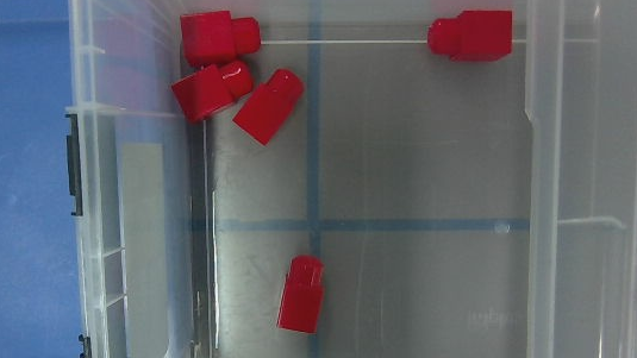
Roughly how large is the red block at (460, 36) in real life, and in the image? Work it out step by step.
Real span: about 6.0 cm
Edges: (428, 36), (511, 36)
Apparent span = 511 - 428 = 83 px
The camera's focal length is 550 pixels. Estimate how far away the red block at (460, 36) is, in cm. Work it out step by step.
Depth = focal length * real span / apparent span = 550 * 6.0 / 83 = 39.8 cm
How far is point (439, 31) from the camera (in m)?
0.42
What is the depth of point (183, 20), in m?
0.40
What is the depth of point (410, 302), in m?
0.47
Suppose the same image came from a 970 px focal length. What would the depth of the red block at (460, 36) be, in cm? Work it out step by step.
Depth = focal length * real span / apparent span = 970 * 6.0 / 83 = 70.1 cm
